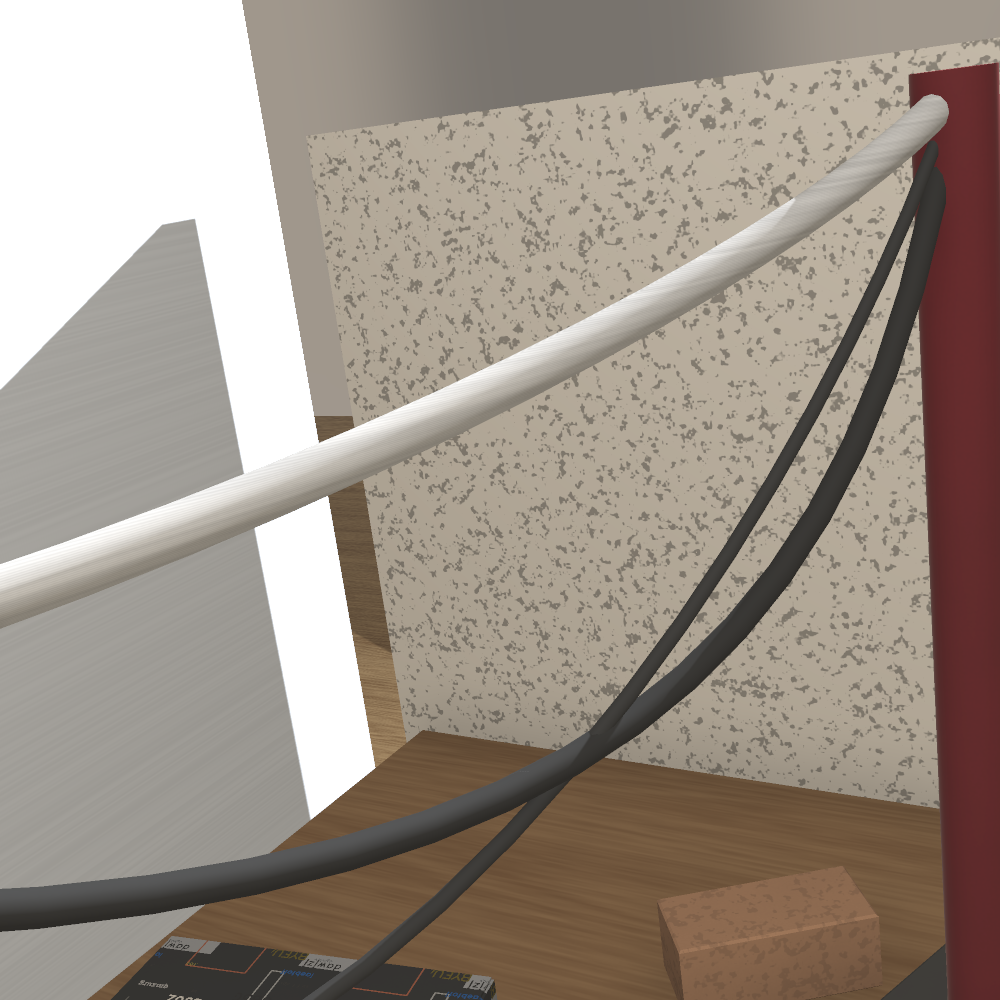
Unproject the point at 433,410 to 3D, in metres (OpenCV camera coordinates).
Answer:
(-0.011, -0.015, 0.219)

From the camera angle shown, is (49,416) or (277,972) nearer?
(277,972)

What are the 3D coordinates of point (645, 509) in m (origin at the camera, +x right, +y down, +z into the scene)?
(0.064, 0.004, 0.578)

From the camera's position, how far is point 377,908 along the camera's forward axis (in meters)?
0.533

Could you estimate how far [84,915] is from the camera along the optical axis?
0.190 m

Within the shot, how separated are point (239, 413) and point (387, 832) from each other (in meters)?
0.437

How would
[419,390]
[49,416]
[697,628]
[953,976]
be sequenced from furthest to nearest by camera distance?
[419,390] > [697,628] > [49,416] > [953,976]

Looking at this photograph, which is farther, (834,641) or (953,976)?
(834,641)

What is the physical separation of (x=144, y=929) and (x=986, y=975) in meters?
0.381

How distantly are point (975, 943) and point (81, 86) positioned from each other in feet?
1.526

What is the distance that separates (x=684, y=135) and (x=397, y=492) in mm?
227

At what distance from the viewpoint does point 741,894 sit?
46.1 cm

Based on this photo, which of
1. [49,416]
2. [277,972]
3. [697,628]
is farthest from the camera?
[697,628]

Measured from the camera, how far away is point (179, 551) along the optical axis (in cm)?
19.2

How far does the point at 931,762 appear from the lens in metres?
0.545

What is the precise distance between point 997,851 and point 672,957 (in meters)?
0.136

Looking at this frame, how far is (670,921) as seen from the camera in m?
0.451

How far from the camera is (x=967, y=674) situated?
341mm

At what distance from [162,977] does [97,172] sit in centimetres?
32.8

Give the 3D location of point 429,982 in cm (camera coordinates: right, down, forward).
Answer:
(-2.5, 17.0, 46.3)

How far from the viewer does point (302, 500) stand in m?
0.204

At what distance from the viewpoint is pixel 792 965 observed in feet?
1.447
